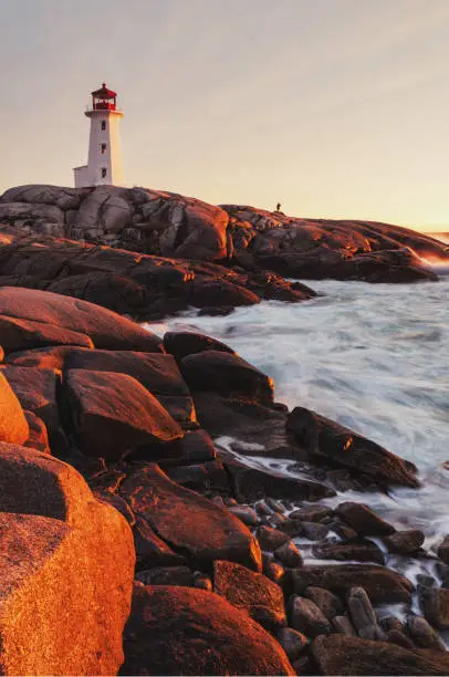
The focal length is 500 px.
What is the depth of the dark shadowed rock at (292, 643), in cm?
352.8
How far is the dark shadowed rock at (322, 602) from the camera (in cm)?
404.7
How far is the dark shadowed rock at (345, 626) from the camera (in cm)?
381.1
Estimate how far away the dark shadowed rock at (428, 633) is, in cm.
387.2
